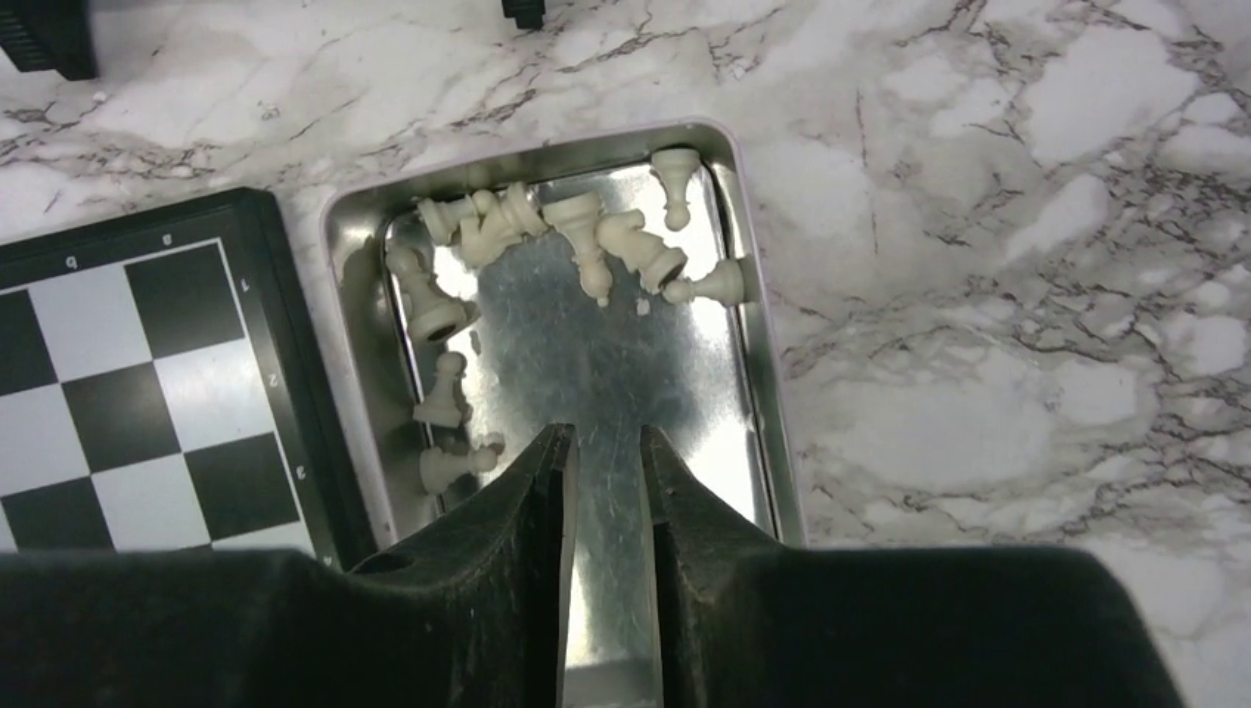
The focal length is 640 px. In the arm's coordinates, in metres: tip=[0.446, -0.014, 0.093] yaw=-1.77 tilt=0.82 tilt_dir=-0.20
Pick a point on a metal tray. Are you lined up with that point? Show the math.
Metal tray: pixel (649, 369)
Where the gripper would land if it went straight down: (615, 402)
Offset right in the image: about 0.012 m
Offset up in the image: about 0.012 m
Image right, in the arm's axes = (cos(yaw), sin(yaw)) = (cos(-1.77), sin(-1.77)) = (-0.198, -0.980)
Image up, in the arm's axes = (-sin(yaw), cos(yaw)) = (0.980, -0.198)
Move = offset right * image right + offset up * image up = 0.012 * (-0.198, -0.980) + 0.012 * (0.980, -0.198) = (0.009, -0.014) m
New position = tip + move = (0.446, -0.014) + (0.009, -0.014) = (0.455, -0.028) m
Distance to move = sqrt(0.009^2 + (-0.014)^2) = 0.017 m
Lined up (within 0.02 m)? 0.017 < 0.02, so yes
